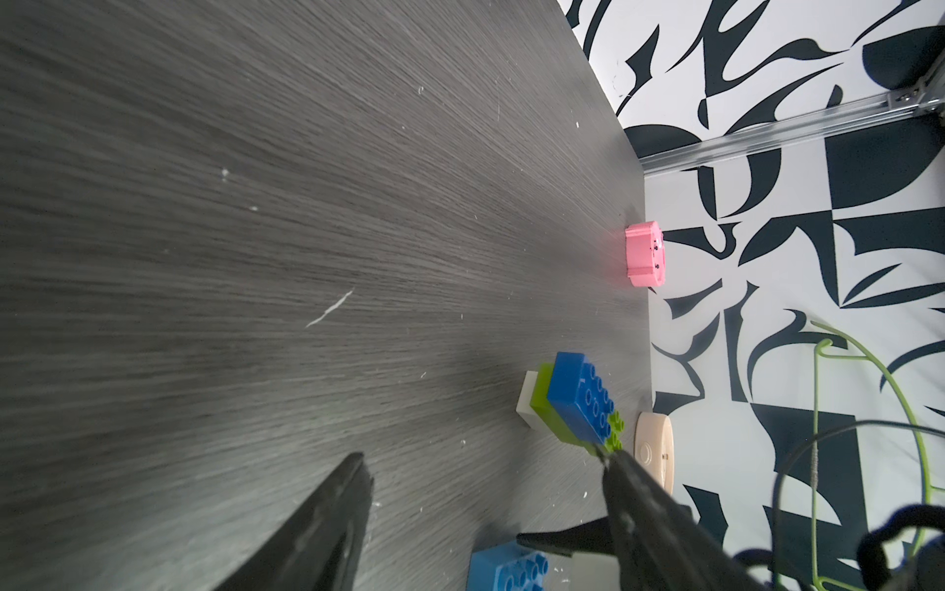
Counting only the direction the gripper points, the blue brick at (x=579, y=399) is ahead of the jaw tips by 3 in.
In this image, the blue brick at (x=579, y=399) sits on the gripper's right.
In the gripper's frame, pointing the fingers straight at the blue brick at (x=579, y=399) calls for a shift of 2 in right and 2 in down.
